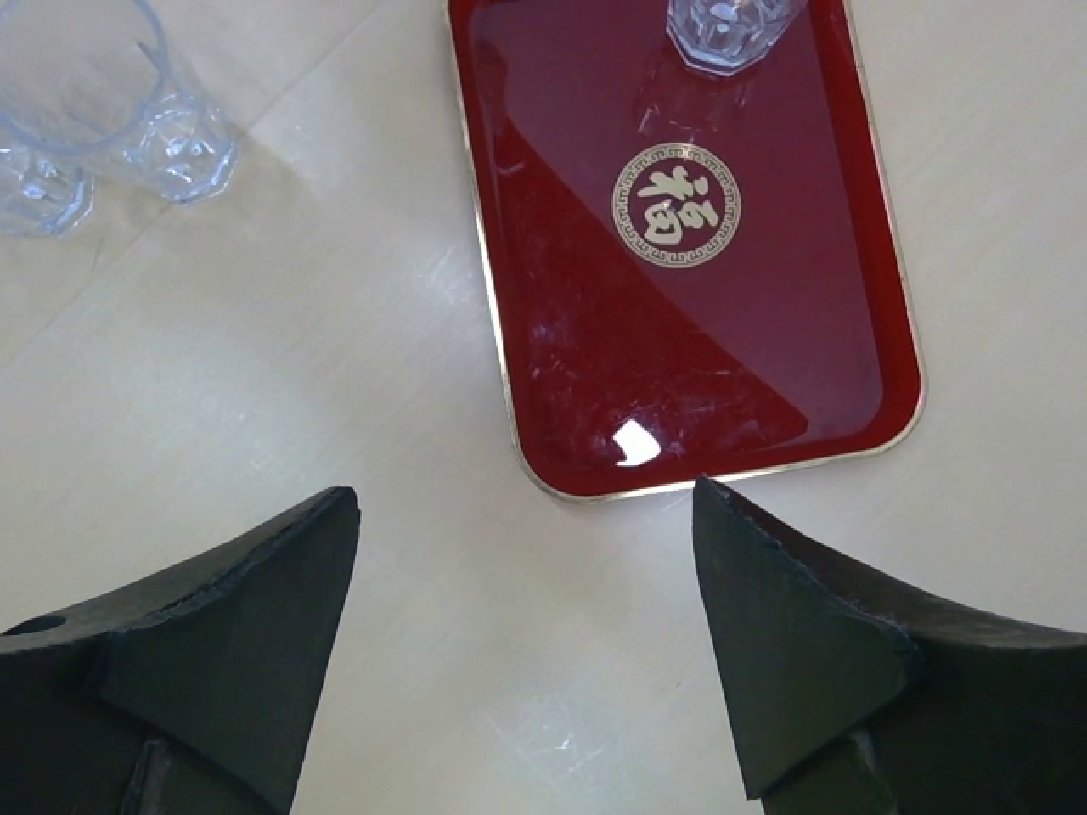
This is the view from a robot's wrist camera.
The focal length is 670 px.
is the gold emblem at (676, 194) thinner than 0.07 metres across
(Y/N)
Answer:
Y
How far is the red tray at (700, 304) from the gold emblem at (676, 194)? In metres, please.
Answer:
Somewhere around 0.049 metres.
